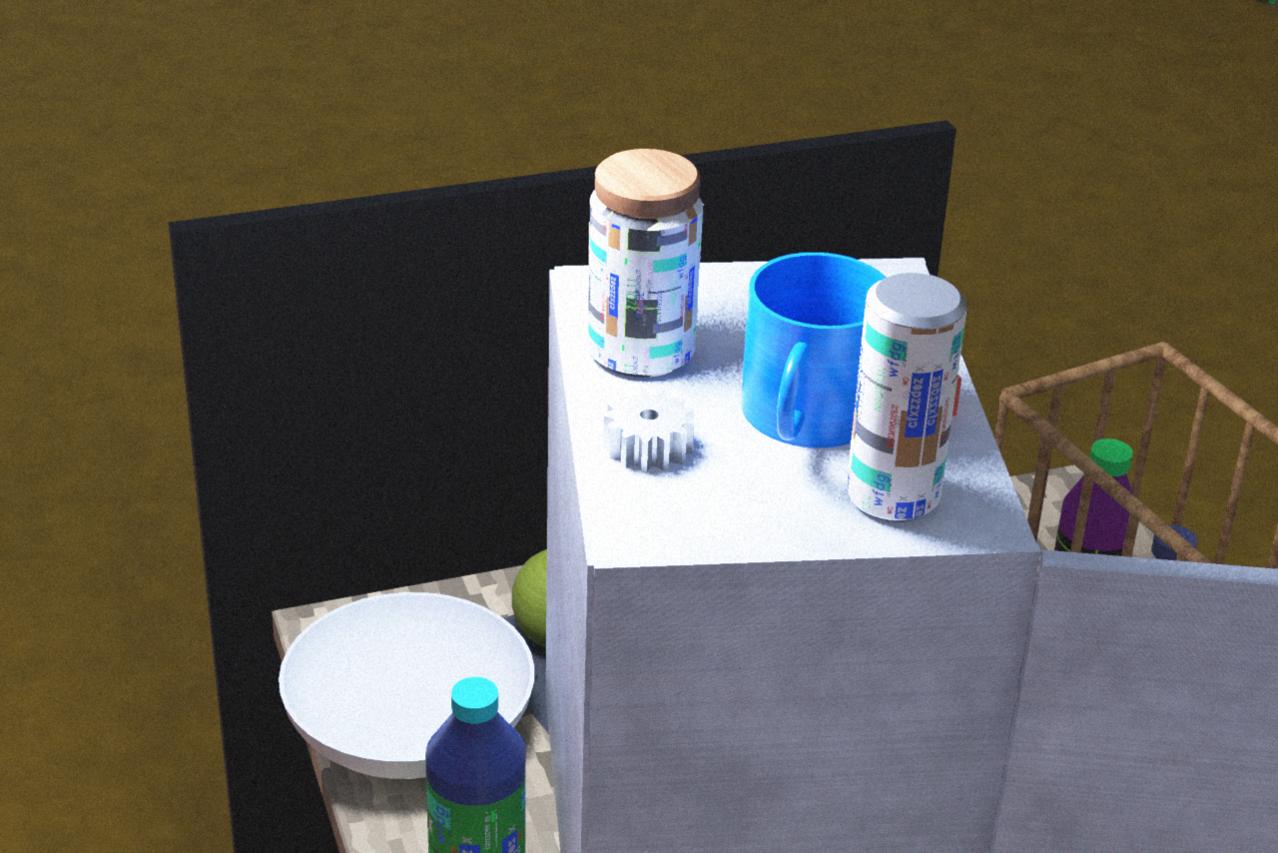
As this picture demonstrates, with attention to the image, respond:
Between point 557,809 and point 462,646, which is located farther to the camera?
point 462,646

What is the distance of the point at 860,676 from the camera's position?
1.245 metres

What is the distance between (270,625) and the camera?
219.1 cm

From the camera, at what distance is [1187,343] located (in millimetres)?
3755

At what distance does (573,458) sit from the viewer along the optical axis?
4.154 ft

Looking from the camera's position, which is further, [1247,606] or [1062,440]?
[1062,440]

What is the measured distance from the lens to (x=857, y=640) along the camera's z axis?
1.229 m

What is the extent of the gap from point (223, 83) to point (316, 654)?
3.003 meters

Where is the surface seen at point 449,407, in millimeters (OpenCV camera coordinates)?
(-181, -19, 2113)

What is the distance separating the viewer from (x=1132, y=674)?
4.051 ft

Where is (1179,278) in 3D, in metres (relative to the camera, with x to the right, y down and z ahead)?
(0.965, -0.265, 3.932)

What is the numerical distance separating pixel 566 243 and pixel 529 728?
1.916ft

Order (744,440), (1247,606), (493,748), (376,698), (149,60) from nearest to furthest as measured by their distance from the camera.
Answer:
1. (1247,606)
2. (744,440)
3. (493,748)
4. (376,698)
5. (149,60)

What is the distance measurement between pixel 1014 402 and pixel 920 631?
1.366 ft

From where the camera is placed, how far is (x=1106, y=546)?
5.382ft

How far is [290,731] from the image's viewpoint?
7.470ft

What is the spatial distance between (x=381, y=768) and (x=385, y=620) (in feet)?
0.555
